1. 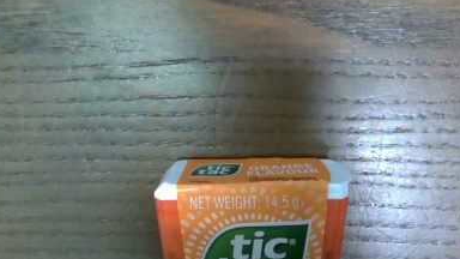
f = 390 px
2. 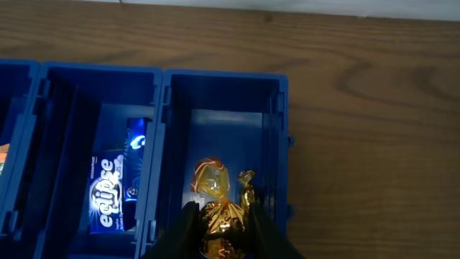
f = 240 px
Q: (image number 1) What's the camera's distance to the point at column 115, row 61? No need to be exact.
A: Roughly 83 millimetres.
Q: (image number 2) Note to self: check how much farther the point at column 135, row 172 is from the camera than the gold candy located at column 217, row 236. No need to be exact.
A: It's 125 millimetres deeper.
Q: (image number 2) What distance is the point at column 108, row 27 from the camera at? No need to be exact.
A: Looks like 286 millimetres.
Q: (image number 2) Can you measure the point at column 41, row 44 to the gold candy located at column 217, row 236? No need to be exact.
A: Around 326 millimetres.
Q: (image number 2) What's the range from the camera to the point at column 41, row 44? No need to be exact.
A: Looks like 279 millimetres.
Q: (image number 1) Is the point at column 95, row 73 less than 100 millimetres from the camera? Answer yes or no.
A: yes
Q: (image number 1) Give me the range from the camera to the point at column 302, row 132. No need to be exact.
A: Roughly 86 millimetres.
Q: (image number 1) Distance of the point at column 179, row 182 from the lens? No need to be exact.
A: About 73 millimetres from the camera.
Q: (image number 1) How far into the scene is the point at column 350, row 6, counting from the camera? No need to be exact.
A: Somewhere near 79 millimetres.
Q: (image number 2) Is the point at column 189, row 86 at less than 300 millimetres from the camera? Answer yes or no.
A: yes
